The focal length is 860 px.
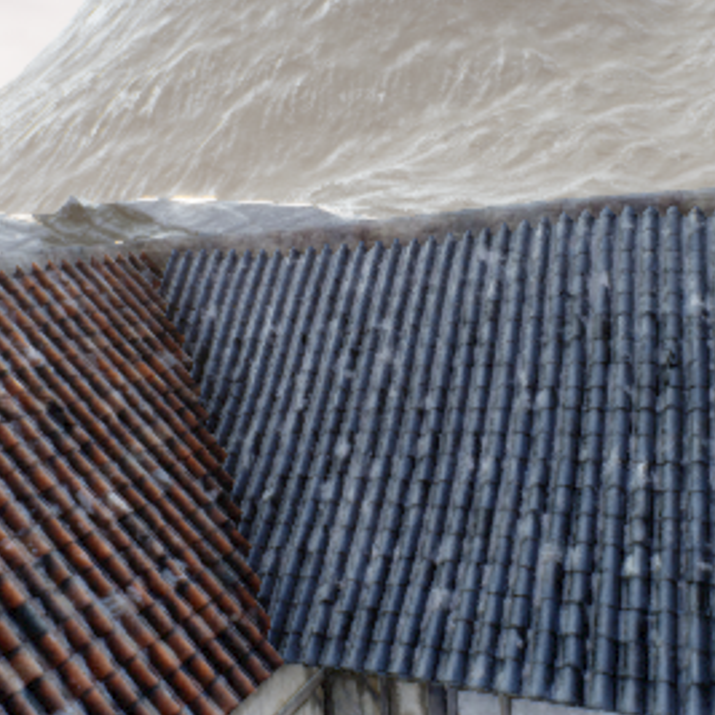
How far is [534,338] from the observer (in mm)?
6934

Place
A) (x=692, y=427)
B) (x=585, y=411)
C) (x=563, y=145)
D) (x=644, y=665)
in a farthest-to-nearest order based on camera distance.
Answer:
1. (x=563, y=145)
2. (x=585, y=411)
3. (x=692, y=427)
4. (x=644, y=665)

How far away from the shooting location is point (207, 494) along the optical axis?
7.41 metres

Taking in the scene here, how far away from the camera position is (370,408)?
7.33m

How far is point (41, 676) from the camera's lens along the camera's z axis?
5378 millimetres

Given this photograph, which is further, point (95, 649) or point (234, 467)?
point (234, 467)

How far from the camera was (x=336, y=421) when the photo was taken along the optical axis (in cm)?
743

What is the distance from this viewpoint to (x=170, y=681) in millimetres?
5905

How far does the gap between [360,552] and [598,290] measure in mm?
2786

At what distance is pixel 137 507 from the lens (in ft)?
22.4

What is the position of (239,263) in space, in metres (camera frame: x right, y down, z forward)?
(-1.19, -1.01, 8.93)

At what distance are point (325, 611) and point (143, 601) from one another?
50.9 inches

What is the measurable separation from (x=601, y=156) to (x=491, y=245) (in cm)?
6125

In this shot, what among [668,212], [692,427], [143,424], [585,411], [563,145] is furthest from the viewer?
[563,145]

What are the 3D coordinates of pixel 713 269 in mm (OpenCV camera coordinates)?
(2845, -718, 6572)

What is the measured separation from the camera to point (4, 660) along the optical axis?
5379mm

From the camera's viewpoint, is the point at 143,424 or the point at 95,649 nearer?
the point at 95,649

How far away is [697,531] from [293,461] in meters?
3.30

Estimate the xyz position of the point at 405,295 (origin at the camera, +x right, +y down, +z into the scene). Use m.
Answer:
(0.47, -0.59, 7.77)

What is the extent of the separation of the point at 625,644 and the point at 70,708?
11.0ft

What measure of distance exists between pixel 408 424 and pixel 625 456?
69.7 inches

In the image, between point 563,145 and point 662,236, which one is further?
point 563,145

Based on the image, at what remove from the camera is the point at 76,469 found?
6.76 m
